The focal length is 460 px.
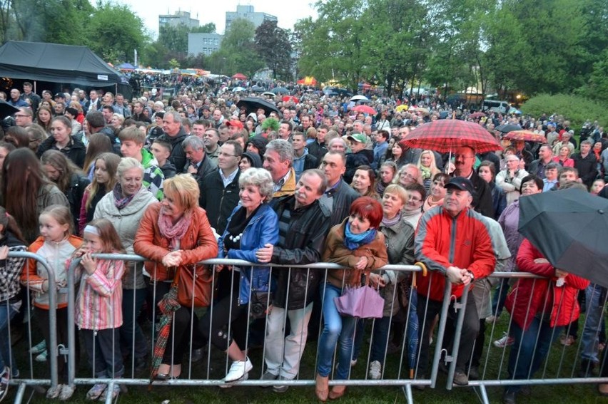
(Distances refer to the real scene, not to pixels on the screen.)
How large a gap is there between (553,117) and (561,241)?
35466 mm

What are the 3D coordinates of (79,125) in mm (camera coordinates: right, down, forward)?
(-4604, -1581, 9500)

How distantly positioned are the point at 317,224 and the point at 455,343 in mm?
1611

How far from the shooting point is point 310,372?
14.8ft

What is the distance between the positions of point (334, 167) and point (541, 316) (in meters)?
2.37

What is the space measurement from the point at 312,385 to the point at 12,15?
4580 cm

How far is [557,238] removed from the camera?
3441 millimetres

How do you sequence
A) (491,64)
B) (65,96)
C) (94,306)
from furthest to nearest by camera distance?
(491,64) > (65,96) > (94,306)

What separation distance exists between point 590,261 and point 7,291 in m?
4.40

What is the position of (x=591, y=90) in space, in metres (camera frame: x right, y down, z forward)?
(25.57, -9.89, 41.12)

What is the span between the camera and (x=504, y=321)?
5.72 m

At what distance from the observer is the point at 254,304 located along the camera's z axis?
3.86m

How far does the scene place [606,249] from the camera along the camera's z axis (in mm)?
3312

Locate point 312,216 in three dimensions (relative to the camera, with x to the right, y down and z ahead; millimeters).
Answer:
(73, 123, 3789)

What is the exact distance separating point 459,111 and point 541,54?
1795 cm

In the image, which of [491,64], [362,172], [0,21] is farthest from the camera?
[491,64]

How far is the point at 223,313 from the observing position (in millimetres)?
3787

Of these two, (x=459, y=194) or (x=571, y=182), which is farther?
(x=571, y=182)

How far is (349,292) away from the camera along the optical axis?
3.78 meters

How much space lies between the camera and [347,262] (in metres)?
3.72

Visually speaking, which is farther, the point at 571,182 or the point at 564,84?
the point at 564,84

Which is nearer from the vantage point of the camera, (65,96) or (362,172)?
(362,172)

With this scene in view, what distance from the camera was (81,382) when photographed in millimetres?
3750
